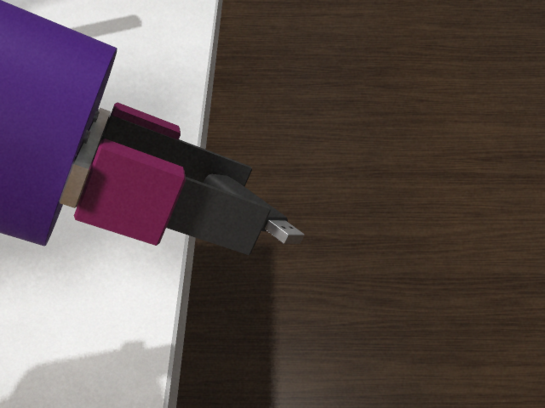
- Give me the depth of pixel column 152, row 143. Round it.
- Seen from the camera, pixel column 152, row 143 lies at a depth of 27 centimetres.
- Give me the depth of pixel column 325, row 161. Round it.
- Seen from the camera, pixel column 325, row 161 lies at a depth of 161 centimetres.
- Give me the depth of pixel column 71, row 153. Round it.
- Seen from the camera, pixel column 71, row 153 lies at a depth of 20 centimetres.
